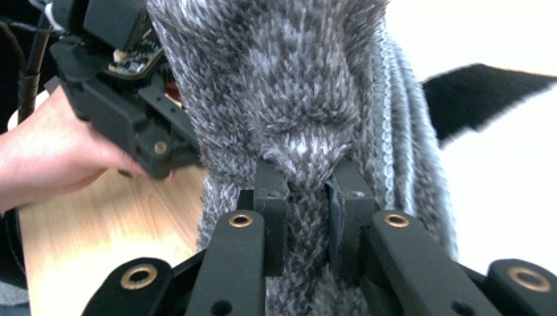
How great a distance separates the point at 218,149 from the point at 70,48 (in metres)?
0.10

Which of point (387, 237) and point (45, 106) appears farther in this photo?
point (45, 106)

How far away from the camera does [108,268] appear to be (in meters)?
0.23

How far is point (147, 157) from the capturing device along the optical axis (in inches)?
5.10

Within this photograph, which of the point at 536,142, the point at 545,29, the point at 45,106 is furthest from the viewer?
the point at 545,29

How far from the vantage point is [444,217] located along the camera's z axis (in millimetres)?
91

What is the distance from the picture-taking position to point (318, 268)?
0.09 meters

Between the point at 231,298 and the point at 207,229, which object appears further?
the point at 207,229

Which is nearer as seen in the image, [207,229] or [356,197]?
[356,197]

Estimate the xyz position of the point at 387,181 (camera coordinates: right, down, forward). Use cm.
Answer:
(3.5, 0.7, 9.3)

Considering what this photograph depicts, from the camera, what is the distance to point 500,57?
0.23m

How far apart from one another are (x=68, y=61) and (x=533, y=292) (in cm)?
17.9

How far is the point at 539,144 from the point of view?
19.3 cm

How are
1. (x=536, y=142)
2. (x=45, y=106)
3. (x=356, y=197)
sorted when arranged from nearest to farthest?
(x=356, y=197) < (x=45, y=106) < (x=536, y=142)

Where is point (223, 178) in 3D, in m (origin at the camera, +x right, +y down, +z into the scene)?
(-0.020, 0.007, 0.105)

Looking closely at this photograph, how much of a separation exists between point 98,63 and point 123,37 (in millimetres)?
20

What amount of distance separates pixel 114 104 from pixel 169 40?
0.209 ft

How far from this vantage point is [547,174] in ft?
0.60

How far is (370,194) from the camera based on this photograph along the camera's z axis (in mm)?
76

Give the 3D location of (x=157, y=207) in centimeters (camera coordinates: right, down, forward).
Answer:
(-10.4, 4.3, 24.6)

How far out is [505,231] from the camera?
174 millimetres

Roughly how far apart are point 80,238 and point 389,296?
0.28 meters
